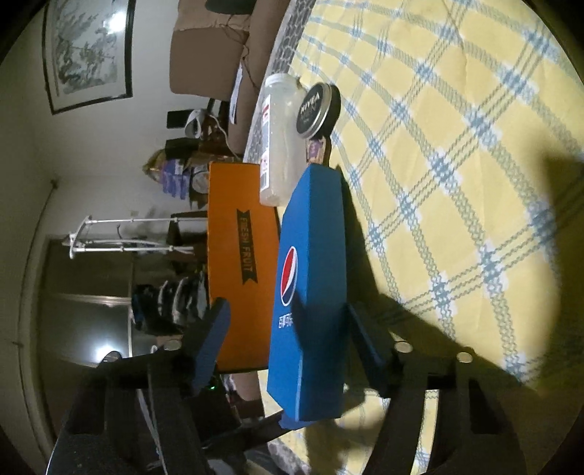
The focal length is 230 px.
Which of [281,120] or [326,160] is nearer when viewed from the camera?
[326,160]

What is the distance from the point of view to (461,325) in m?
0.07

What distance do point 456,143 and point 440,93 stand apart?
27mm

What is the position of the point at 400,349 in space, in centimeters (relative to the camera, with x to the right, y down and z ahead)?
(4.4, 4.2, 7.1)

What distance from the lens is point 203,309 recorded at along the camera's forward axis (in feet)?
3.50

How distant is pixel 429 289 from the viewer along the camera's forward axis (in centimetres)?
8.6

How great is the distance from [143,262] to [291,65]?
6.299 ft

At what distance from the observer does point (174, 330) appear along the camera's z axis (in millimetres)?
1186

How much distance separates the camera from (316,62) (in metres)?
0.18

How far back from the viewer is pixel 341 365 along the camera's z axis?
97 millimetres

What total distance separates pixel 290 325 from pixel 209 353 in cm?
5.5

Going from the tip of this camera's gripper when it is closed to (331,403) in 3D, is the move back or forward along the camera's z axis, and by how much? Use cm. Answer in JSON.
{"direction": "back", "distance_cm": 4.3}

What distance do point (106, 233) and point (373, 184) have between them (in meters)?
2.00

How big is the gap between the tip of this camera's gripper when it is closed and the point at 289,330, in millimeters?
16

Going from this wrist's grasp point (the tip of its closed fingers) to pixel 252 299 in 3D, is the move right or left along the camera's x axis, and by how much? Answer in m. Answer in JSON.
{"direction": "left", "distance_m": 0.039}

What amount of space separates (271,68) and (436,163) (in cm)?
43.1

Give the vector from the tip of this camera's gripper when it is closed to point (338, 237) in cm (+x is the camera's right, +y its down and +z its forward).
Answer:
(2.9, -3.9, 0.1)

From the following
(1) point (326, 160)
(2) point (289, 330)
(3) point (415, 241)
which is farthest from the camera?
(1) point (326, 160)

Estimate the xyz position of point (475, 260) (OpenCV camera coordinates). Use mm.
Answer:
(73, 7, 64)

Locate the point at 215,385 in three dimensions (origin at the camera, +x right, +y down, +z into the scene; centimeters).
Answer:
(-6.9, 13.9, 17.7)

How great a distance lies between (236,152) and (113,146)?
4.671 feet

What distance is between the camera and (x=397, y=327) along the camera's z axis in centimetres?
10.4

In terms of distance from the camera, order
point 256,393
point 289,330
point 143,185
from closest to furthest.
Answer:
point 289,330
point 256,393
point 143,185

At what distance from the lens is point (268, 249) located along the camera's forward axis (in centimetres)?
27.6

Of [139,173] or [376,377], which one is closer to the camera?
[376,377]

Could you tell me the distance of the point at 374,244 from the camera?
0.12 meters
